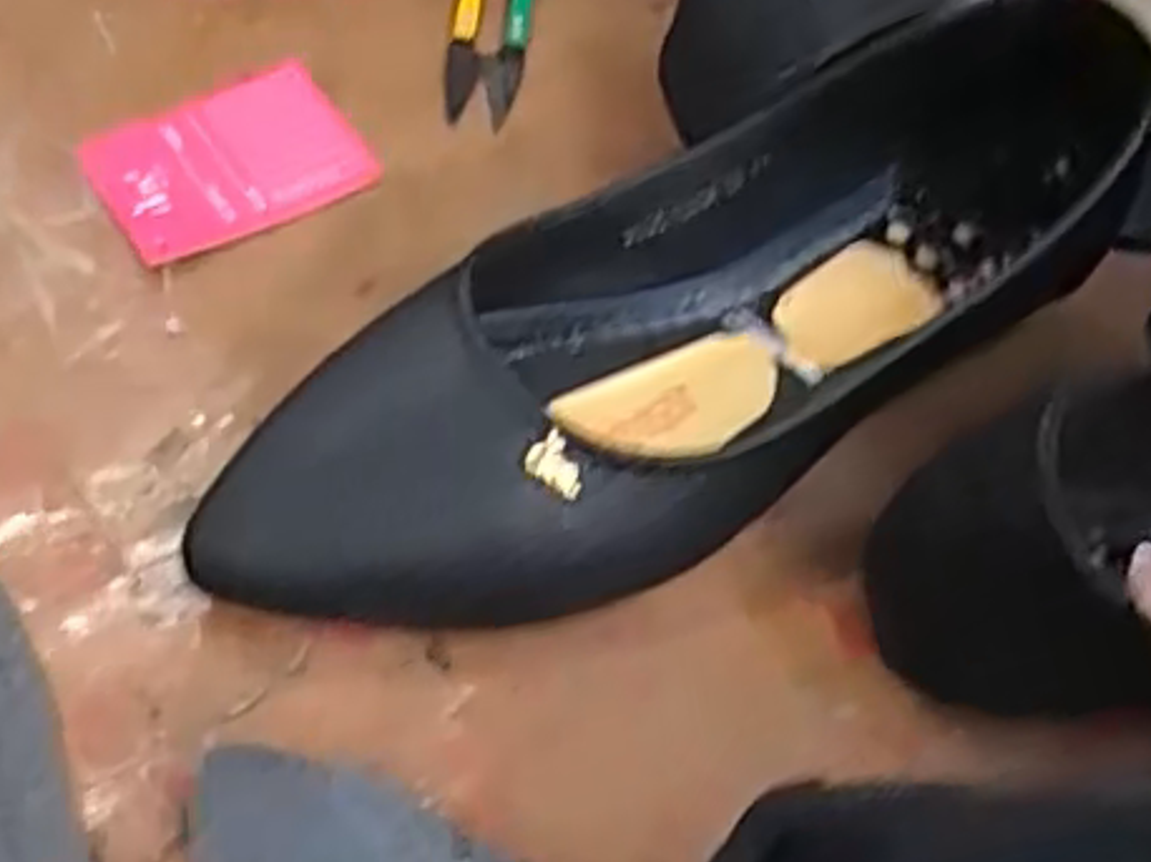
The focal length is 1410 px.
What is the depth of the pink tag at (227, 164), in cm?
40.7
